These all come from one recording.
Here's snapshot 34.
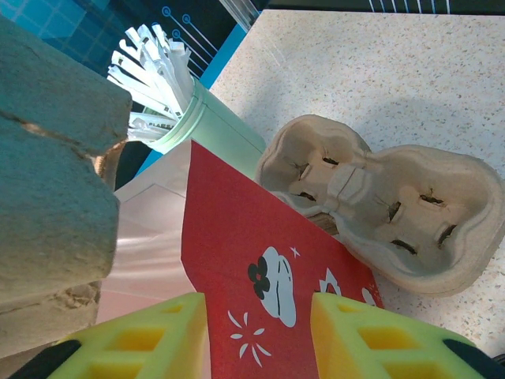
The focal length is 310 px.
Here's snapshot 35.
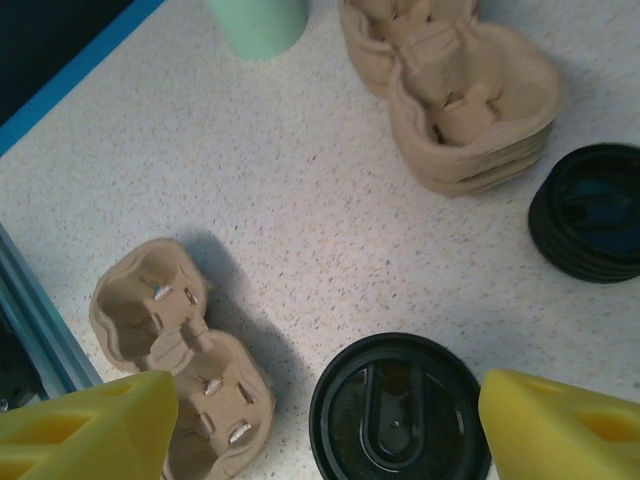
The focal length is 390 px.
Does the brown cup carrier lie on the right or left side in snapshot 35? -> Left.
